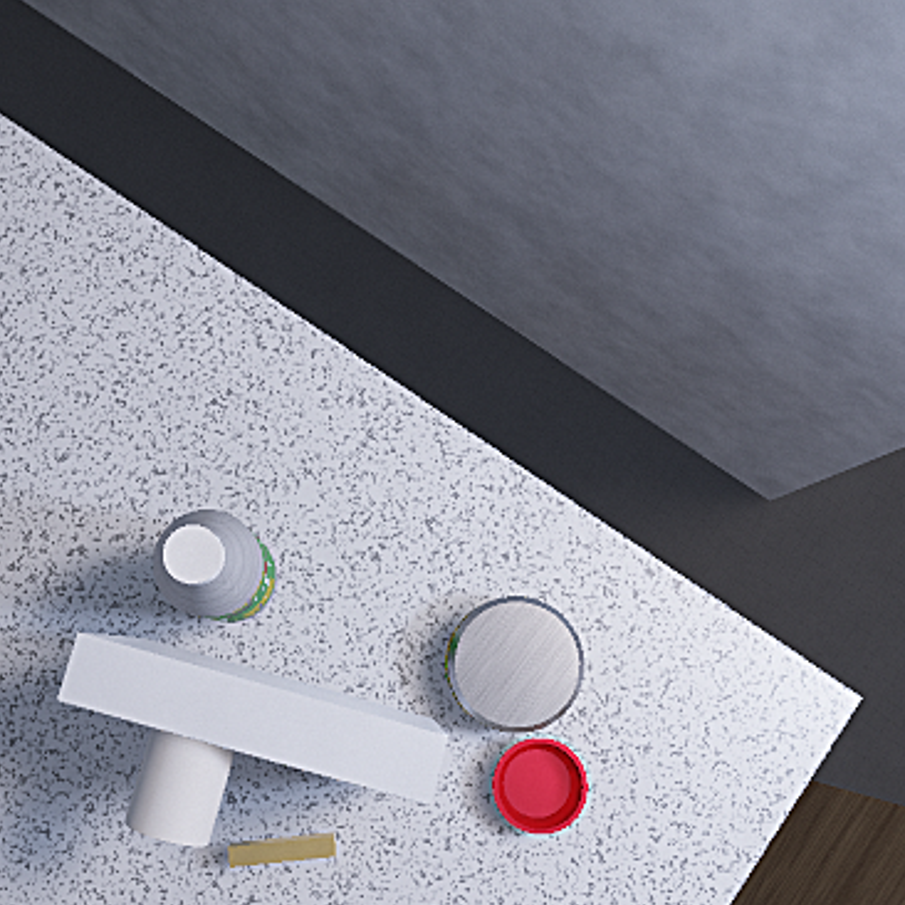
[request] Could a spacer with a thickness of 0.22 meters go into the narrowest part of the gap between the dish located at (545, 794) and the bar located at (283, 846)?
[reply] No.
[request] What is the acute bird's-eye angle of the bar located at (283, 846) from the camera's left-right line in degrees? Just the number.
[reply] 6
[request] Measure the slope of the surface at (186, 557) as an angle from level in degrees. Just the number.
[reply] 0
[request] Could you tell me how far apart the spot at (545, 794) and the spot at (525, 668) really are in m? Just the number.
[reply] 0.09
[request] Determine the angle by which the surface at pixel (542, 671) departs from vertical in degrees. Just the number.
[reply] 90
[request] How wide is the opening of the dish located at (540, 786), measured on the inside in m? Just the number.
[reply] 0.05
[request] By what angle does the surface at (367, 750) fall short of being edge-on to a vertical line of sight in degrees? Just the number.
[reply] 90
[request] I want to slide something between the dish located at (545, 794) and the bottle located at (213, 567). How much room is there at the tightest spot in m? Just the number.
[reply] 0.18
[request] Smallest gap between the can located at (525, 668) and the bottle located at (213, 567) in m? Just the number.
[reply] 0.12
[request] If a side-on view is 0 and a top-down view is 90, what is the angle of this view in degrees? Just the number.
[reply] 79
